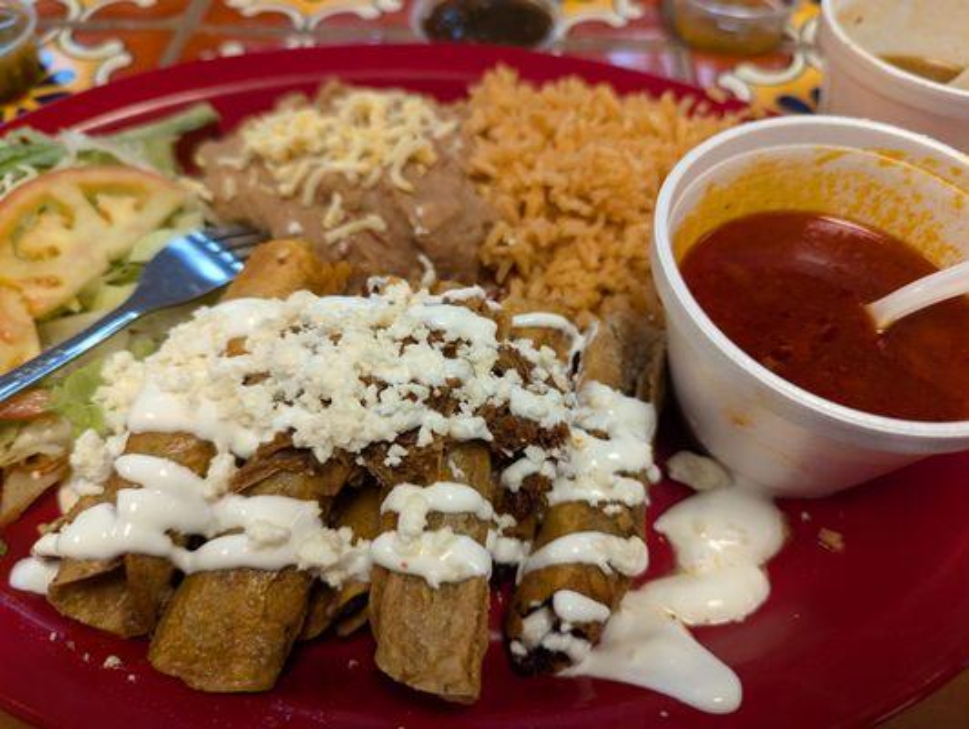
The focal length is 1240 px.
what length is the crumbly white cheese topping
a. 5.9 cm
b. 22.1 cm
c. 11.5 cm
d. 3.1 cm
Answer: c.
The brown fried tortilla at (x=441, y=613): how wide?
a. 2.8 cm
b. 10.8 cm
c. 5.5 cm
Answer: a.
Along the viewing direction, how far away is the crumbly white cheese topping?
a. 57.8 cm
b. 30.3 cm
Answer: b.
